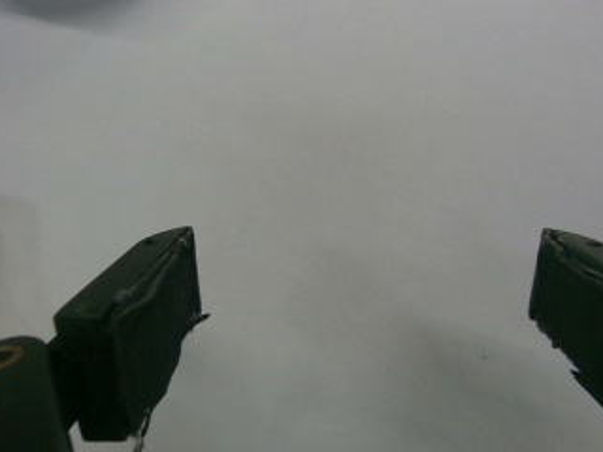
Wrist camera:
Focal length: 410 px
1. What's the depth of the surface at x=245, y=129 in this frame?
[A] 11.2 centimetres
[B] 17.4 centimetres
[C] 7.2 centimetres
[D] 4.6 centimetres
B
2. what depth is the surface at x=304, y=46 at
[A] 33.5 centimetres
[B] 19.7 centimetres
B
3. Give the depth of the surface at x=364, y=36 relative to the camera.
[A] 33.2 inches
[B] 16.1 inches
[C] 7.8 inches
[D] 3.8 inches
C
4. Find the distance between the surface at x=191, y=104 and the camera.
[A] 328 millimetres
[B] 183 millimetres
B
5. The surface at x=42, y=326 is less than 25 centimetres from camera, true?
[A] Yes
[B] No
A
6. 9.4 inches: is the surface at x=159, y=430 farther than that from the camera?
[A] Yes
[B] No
B
